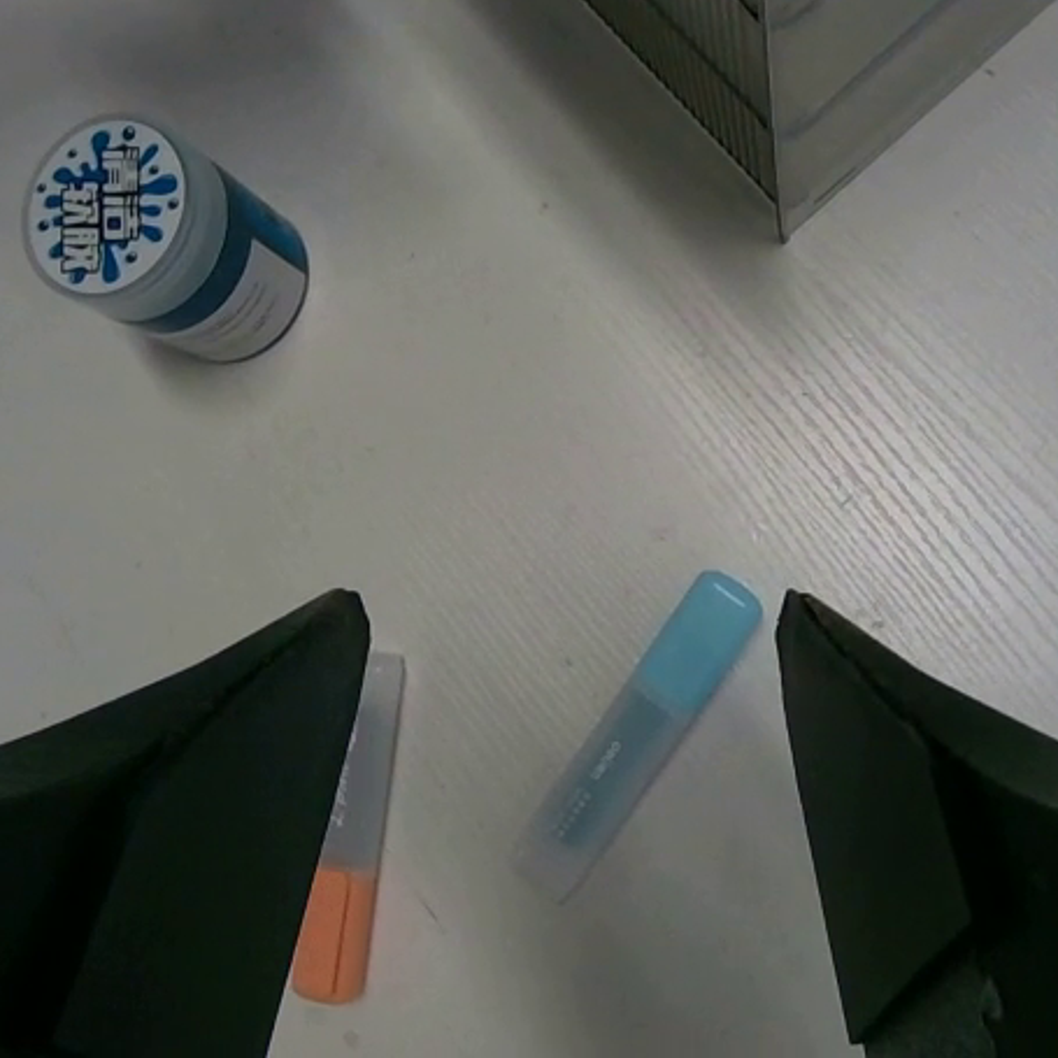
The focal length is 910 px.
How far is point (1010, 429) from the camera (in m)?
0.291
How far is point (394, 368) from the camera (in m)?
0.339
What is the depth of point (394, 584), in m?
0.329
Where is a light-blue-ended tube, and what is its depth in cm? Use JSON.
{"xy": [698, 645], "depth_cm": 28.9}
